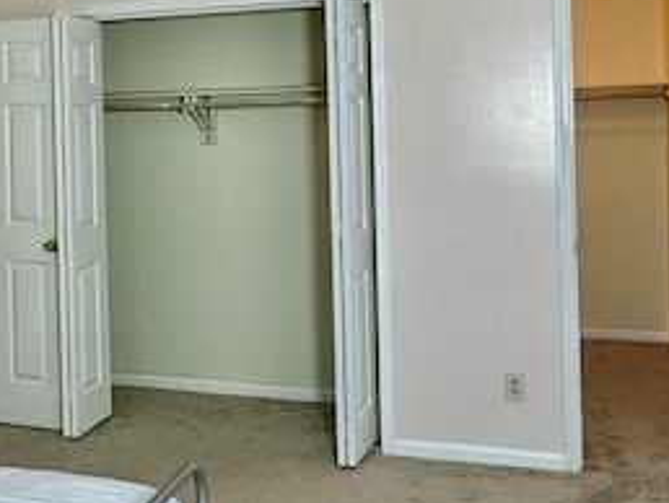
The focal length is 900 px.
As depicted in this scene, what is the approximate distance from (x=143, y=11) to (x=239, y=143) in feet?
3.43

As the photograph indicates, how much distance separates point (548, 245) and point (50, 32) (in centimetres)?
249

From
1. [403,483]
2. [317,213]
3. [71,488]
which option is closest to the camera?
[71,488]

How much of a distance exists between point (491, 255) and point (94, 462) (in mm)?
1994

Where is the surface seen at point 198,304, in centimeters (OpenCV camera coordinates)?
(-81, 30, 526)

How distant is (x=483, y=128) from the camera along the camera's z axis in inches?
158

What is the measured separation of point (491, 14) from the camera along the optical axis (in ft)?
13.0

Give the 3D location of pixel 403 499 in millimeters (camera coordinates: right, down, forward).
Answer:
(247, 960, 3820)

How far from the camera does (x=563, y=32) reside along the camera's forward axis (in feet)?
12.8

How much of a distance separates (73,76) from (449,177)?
72.8 inches

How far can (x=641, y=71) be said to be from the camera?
6.31 m

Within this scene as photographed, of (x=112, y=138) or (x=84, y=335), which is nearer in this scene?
(x=84, y=335)

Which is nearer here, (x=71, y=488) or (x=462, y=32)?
(x=71, y=488)

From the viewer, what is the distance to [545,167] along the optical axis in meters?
4.00

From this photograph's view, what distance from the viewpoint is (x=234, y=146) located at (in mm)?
5067

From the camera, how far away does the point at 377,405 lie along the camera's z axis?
440 cm

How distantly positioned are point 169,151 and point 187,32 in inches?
27.8

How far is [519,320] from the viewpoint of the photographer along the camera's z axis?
4127 mm

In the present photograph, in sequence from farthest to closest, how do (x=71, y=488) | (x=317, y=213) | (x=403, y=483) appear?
(x=317, y=213) → (x=403, y=483) → (x=71, y=488)

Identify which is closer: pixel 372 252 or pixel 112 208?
pixel 372 252

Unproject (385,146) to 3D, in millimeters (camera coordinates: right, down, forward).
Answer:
(218, -486, 4126)

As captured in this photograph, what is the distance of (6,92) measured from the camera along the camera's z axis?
4.28 metres

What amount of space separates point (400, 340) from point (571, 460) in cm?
84
